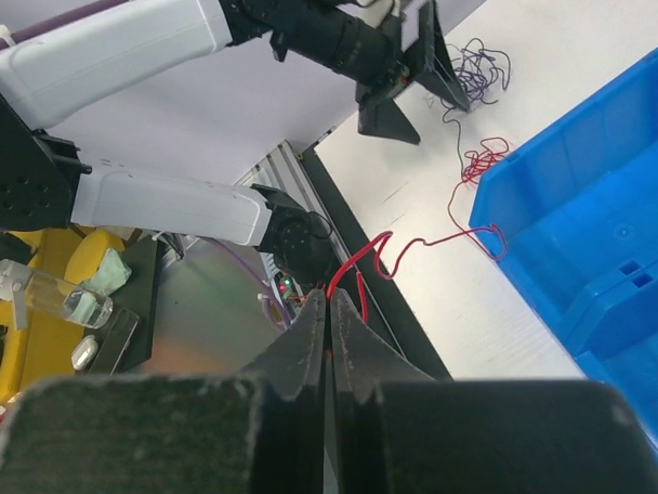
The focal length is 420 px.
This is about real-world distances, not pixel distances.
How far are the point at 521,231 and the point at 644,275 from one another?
178 millimetres

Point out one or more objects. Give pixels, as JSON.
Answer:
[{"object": "red cable", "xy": [444, 238]}]

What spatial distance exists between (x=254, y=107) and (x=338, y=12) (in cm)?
36.4

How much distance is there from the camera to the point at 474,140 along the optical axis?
55.9 cm

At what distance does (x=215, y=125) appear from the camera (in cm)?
74.1

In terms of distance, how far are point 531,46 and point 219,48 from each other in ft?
1.46

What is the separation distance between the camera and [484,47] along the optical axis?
2.049 ft

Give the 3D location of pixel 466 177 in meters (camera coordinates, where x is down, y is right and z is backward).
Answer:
(-0.089, 0.177, -0.539)

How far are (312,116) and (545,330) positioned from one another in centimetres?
56.0

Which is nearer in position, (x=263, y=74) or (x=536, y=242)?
(x=536, y=242)

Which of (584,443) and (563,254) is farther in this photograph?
(563,254)

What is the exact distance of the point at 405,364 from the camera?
81 mm

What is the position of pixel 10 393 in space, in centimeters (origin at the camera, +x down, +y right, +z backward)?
(63.9, -138.9, -183.3)

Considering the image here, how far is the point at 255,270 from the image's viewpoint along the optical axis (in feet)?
2.28

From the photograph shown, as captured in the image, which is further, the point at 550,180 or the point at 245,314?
the point at 245,314

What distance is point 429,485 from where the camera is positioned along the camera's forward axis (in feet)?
0.09

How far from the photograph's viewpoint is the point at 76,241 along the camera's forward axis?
2560mm

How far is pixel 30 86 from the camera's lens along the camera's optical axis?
30.6 centimetres
